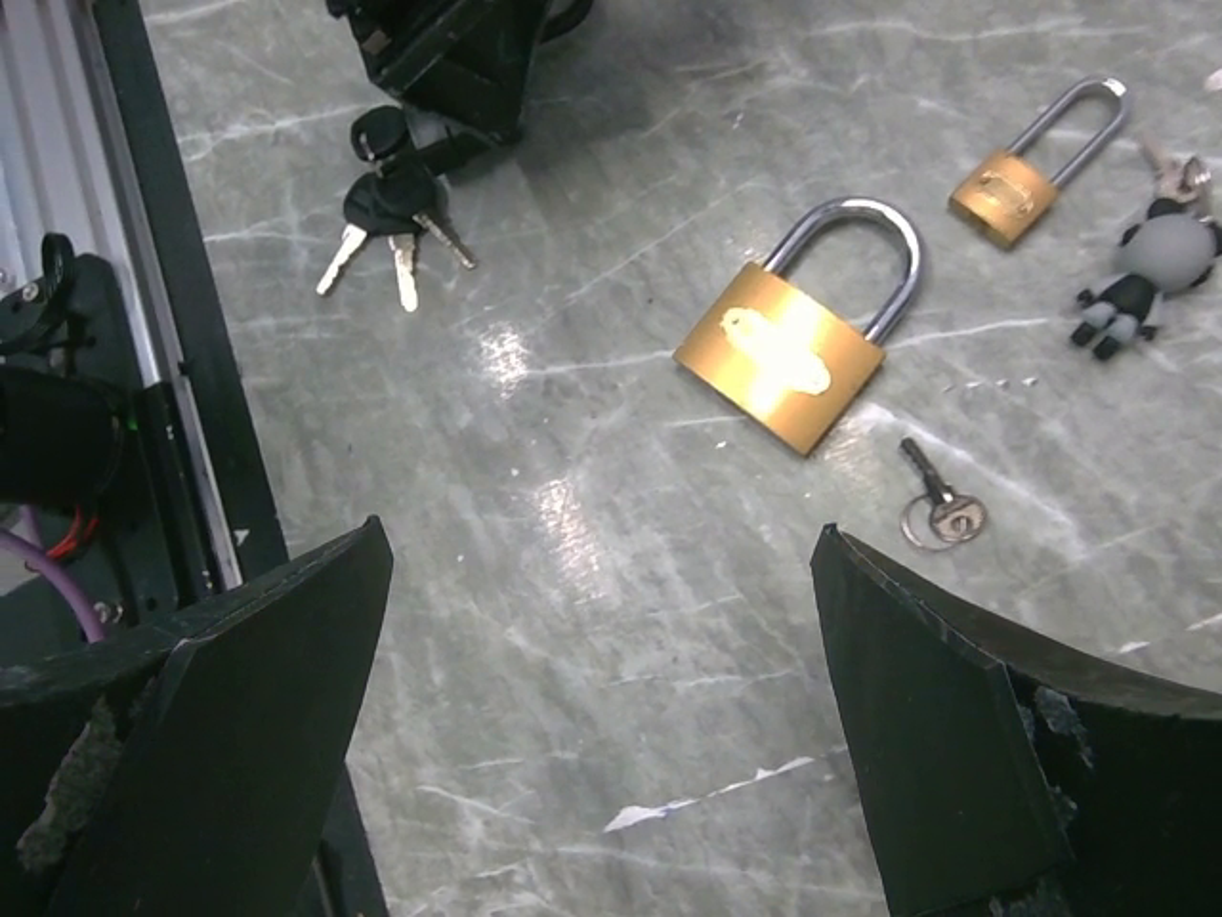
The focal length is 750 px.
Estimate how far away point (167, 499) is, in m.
0.36
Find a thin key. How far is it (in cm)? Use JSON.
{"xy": [354, 237], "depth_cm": 36.0}
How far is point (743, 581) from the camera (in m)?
0.30
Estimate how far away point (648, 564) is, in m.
0.31
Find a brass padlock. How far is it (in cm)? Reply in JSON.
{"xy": [770, 348], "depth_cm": 29.1}
